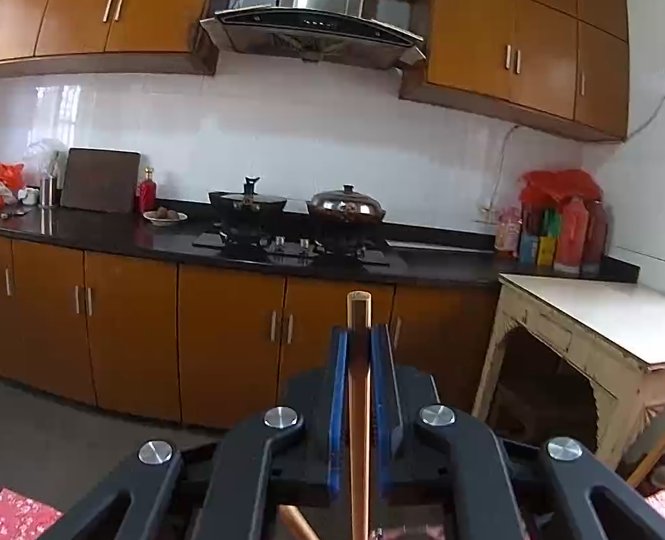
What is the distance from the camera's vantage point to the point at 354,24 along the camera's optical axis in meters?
1.254

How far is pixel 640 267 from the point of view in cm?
145.9

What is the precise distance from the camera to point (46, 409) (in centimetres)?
132.3

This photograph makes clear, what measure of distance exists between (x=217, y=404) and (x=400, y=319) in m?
0.751

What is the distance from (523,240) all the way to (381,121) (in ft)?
2.911

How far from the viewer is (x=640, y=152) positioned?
144.7cm

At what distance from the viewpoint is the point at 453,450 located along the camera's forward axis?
0.220 ft

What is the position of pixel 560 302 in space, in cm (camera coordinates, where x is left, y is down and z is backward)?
(-66.3, 10.6, -105.9)

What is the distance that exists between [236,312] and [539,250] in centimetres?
139.2

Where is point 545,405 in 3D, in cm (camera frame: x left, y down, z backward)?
(-66.6, 44.7, -111.8)

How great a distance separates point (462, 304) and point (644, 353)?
2.527 ft

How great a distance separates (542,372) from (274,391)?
1.052 meters

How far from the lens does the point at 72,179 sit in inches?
64.04

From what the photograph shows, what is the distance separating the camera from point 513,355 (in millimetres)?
1397

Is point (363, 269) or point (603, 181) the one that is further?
point (603, 181)

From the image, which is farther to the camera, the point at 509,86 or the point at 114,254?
the point at 509,86

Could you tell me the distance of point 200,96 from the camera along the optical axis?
5.488ft

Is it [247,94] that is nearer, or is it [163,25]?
[163,25]

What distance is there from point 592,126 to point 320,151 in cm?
127.7

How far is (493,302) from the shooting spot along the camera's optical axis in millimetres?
1428

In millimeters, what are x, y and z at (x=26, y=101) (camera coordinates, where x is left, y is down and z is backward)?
(1656, -838, -1568)
